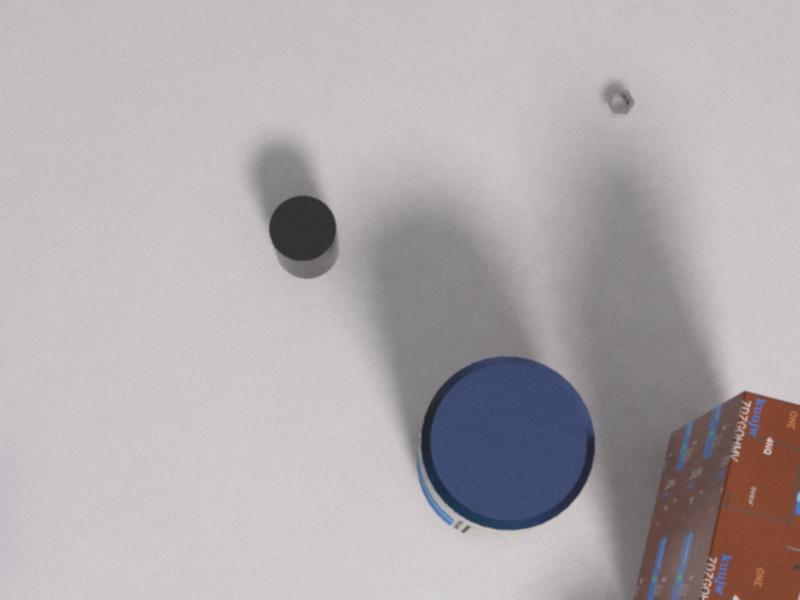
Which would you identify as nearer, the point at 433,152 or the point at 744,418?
the point at 744,418

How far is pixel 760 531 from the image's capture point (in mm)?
584

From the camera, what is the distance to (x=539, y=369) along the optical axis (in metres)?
0.65

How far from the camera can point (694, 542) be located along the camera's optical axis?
24.34 inches

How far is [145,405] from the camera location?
0.76 m

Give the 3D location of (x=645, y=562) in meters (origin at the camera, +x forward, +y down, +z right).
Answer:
(0.729, 0.125, 0.117)

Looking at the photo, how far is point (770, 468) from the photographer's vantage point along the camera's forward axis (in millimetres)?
589

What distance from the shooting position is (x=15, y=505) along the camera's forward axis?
0.75 meters

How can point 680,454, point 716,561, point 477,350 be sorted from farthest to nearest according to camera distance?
point 477,350
point 680,454
point 716,561

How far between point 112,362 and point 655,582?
285mm

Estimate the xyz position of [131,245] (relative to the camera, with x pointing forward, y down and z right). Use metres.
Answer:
(0.771, -0.027, -0.135)

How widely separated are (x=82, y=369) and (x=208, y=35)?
0.18 metres

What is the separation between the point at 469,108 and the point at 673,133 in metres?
0.10

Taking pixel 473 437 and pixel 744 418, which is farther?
pixel 473 437

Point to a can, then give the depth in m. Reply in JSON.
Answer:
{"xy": [504, 447], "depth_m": 0.642}

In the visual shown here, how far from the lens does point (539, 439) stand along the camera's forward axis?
64.3 cm

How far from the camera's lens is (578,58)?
31.12 inches

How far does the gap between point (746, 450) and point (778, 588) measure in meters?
0.05
